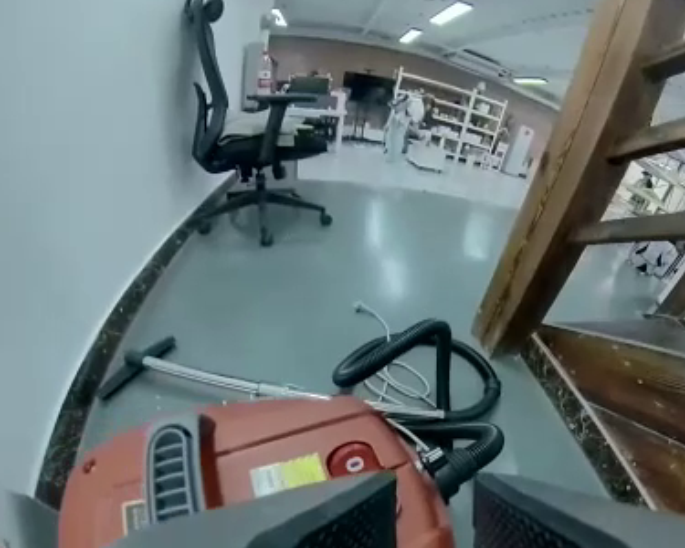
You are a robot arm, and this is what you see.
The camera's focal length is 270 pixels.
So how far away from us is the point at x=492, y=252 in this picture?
About 1.57 meters
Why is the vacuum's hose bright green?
It isn't; the hose is black.
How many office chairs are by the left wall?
There is one office chair by the left wall.
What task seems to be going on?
Handling a vacuum cleaner
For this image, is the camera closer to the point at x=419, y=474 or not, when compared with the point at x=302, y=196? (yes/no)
Yes
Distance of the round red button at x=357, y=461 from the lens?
About 0.16 meters
